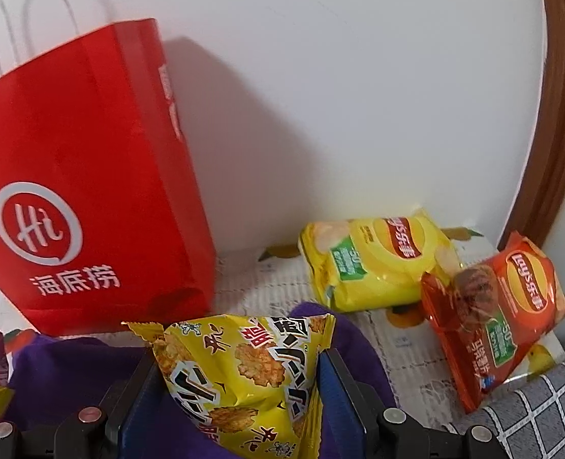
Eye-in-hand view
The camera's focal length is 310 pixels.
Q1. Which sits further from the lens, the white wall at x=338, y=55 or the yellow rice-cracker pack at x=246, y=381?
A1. the white wall

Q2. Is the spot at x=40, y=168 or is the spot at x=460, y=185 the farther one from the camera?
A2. the spot at x=460, y=185

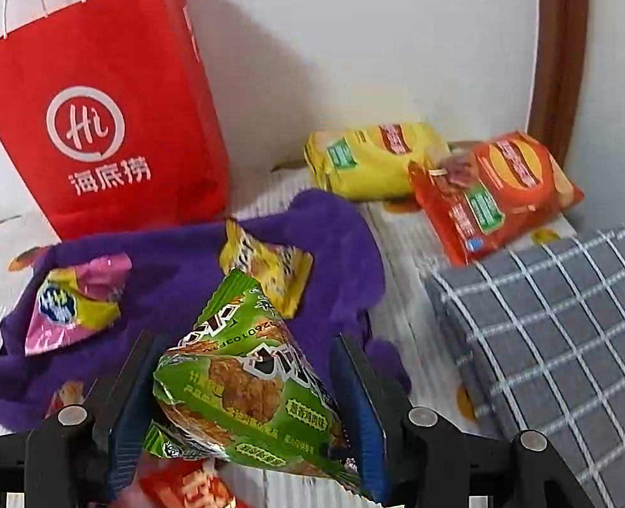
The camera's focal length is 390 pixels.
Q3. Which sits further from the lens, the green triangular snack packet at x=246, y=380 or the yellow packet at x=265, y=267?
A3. the yellow packet

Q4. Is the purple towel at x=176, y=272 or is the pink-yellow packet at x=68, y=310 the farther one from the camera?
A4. the purple towel

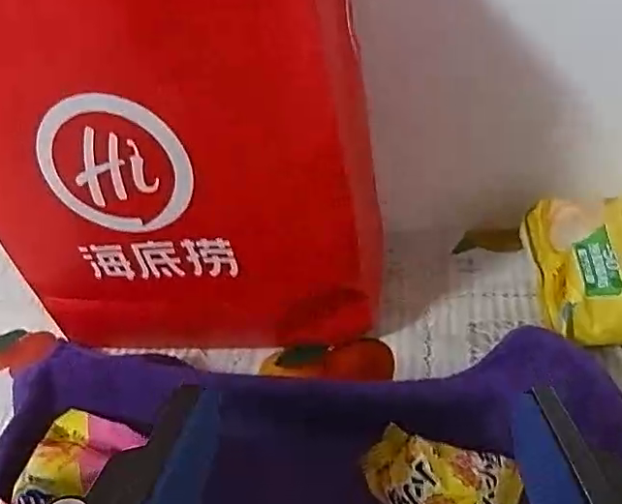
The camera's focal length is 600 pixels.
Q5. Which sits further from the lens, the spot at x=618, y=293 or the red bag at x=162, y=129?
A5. the spot at x=618, y=293

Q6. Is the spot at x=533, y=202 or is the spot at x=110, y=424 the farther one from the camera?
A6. the spot at x=533, y=202

